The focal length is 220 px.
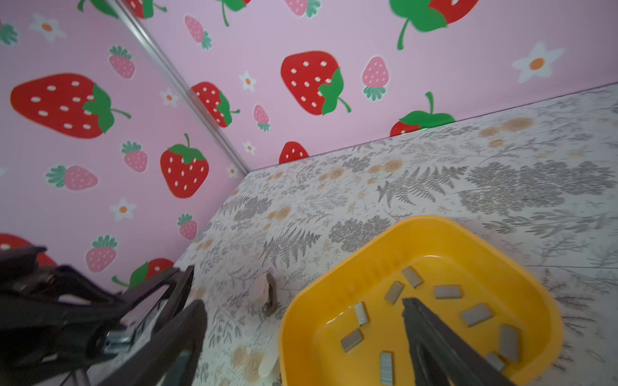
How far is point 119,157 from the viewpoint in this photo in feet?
2.170

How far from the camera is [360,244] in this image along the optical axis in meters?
0.386

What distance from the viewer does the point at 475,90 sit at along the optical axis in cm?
46.0

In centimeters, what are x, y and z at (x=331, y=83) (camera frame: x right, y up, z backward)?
(6.0, 27.7, -58.1)

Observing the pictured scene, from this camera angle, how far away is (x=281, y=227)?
1.781 ft

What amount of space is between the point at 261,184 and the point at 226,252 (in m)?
0.280

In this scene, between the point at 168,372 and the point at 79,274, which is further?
the point at 79,274

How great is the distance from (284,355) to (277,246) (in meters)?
0.258

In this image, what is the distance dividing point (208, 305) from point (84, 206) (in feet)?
1.521

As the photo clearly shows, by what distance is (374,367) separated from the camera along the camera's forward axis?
25.2 centimetres

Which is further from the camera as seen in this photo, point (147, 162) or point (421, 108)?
point (147, 162)

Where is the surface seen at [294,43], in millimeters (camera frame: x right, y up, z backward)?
(-38, 361, -554)

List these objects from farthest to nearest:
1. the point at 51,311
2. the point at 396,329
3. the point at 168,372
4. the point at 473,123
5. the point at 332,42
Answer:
the point at 332,42
the point at 473,123
the point at 396,329
the point at 51,311
the point at 168,372

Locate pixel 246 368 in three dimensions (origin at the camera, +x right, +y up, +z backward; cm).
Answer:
(-9.5, -24.7, -33.4)

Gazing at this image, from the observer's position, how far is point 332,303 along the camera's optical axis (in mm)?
307

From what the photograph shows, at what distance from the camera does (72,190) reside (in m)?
0.579

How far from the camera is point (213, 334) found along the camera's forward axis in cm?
41.3

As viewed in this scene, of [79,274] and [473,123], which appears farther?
[473,123]

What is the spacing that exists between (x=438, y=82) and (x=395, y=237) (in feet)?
1.231

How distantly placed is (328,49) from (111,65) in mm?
674

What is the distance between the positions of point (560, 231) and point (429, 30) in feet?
1.273

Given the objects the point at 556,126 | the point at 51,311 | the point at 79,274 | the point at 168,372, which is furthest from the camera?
the point at 556,126

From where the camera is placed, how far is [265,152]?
88.1 centimetres
